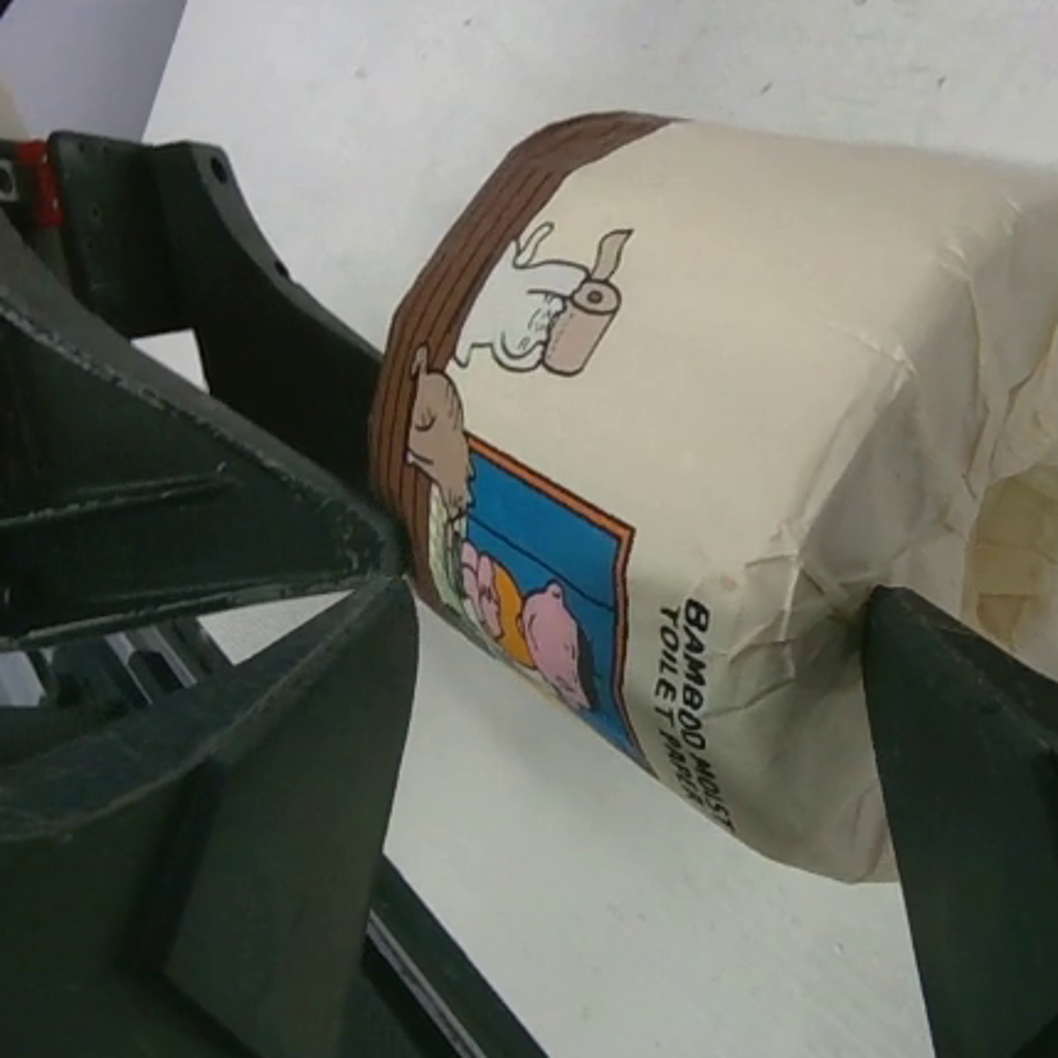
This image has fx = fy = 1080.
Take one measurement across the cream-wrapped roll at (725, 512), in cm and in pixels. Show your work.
Physical span ≈ 10.0 cm
Endpoints: (577, 711), (985, 166)
Apparent span = sqrt((985 - 577)^2 + (711 - 166)^2) = 681 px
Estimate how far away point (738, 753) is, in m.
0.142
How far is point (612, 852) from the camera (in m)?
0.281
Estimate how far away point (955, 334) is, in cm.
14.0
